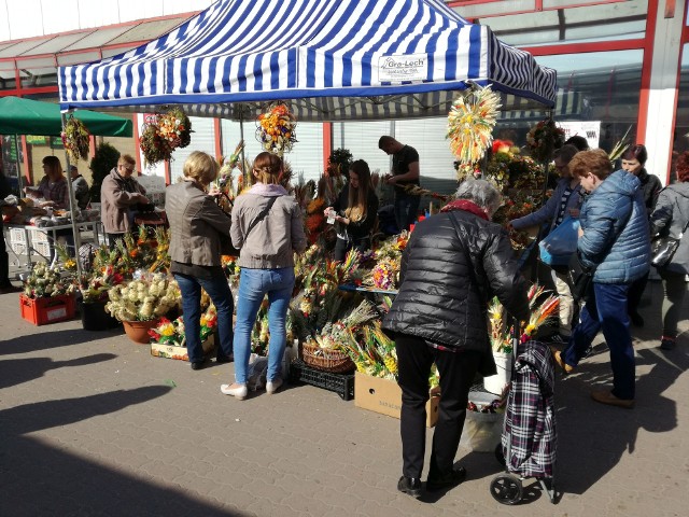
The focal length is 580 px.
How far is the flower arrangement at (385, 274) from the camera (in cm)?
474.6
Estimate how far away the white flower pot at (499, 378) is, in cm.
392.0
